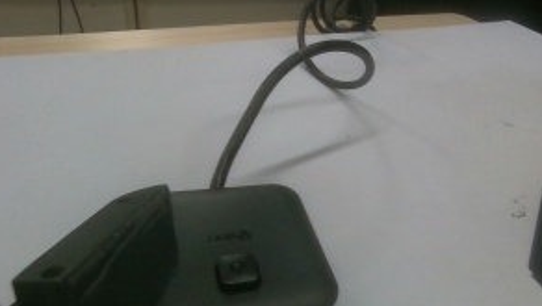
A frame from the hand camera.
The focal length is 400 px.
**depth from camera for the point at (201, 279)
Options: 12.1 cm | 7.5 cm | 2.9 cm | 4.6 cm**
12.1 cm

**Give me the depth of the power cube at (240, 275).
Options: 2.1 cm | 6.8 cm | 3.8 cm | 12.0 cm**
12.0 cm

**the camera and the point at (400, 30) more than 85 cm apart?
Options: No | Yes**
No

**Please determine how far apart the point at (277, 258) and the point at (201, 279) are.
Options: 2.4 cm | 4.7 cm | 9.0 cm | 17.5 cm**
2.4 cm

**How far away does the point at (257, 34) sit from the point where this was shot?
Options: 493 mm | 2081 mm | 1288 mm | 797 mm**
493 mm

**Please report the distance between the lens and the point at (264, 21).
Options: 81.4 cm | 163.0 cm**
163.0 cm

